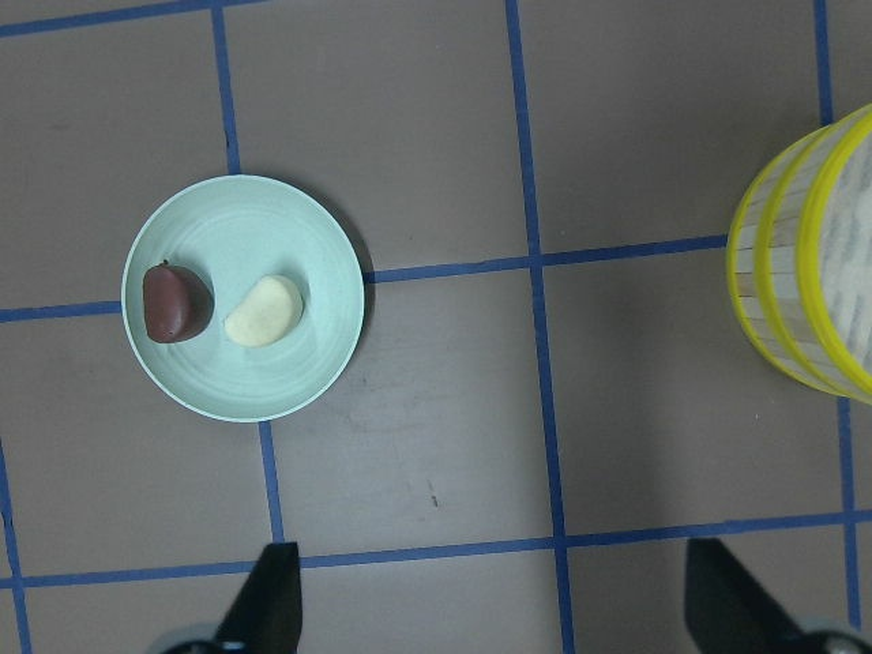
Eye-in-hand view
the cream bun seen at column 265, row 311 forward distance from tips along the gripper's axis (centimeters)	34.0
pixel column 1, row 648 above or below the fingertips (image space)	below
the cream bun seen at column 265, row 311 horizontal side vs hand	left
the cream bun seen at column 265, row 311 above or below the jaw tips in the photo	above
